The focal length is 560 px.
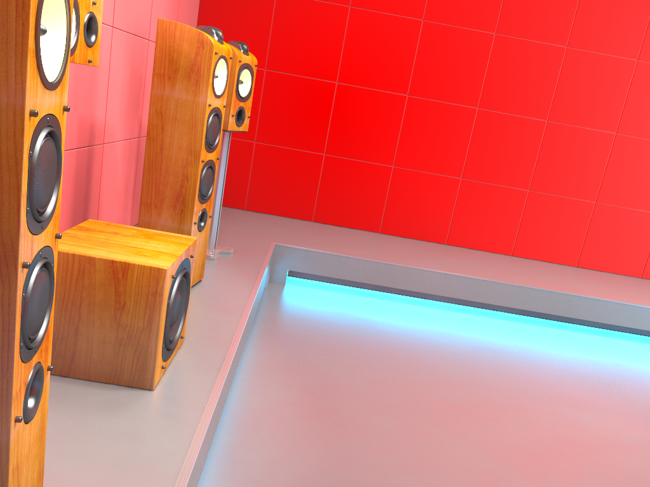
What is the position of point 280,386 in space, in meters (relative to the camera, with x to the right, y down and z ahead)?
(-0.17, 0.56, 2.21)

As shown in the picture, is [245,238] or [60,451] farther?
[245,238]

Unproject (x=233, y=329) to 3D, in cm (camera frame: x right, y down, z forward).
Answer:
(-33, 31, 205)

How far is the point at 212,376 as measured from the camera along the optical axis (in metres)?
1.69

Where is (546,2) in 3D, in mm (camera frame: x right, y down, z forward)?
(1484, -1611, 3764)

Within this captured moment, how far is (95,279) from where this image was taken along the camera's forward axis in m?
1.48

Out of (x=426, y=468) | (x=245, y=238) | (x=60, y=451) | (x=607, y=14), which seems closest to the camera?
(x=60, y=451)

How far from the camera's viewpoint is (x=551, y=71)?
3.87 meters

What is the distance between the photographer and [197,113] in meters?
2.13

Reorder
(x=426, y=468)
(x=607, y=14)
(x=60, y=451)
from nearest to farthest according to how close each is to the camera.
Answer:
1. (x=60, y=451)
2. (x=426, y=468)
3. (x=607, y=14)

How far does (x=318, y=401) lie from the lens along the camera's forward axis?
2152 mm

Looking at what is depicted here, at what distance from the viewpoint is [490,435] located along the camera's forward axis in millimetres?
2128

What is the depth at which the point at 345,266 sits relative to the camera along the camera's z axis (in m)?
3.38

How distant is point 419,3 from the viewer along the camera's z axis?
377cm

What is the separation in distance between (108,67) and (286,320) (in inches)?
56.7

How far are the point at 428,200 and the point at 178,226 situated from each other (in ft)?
7.53

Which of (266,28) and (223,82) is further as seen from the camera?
(266,28)

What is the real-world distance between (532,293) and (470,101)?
1412mm

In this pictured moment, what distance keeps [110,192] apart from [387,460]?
5.83 feet

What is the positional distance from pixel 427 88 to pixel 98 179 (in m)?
2.34

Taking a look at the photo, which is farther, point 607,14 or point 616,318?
point 607,14

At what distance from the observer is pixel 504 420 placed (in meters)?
2.27

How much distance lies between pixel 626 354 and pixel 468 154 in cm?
165
